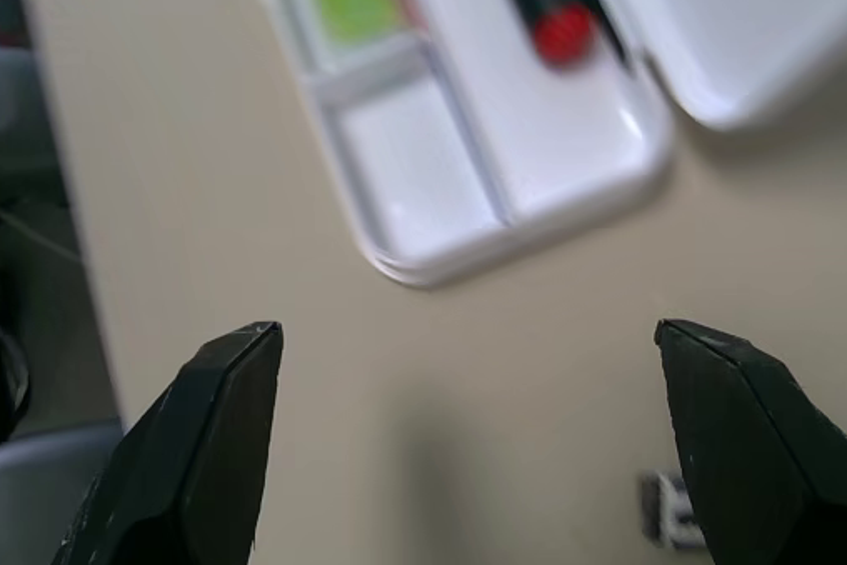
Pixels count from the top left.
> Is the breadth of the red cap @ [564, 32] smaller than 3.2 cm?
Yes
